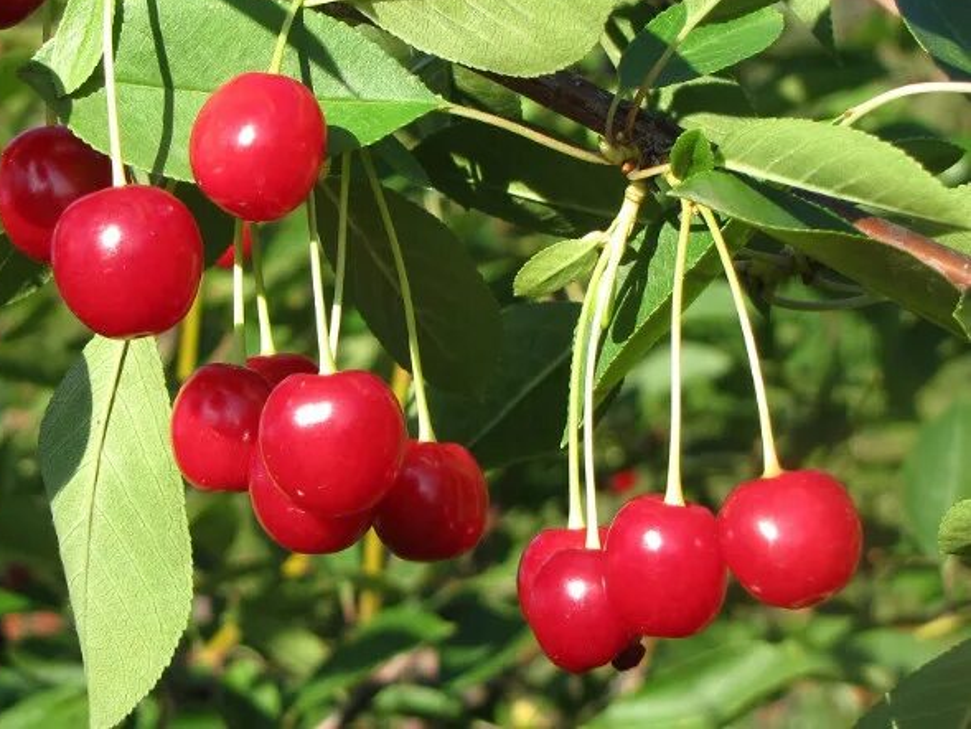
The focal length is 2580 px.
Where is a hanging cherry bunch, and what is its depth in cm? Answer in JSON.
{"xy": [676, 533], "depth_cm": 34.0}
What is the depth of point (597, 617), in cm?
34.7
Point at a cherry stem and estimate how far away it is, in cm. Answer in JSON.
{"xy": [595, 342], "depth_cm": 35.5}
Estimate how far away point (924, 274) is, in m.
0.329
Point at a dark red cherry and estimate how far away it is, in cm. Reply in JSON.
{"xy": [127, 261], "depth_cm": 32.5}
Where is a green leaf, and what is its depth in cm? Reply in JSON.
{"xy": [225, 56], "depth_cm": 35.6}
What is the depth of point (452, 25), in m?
0.358
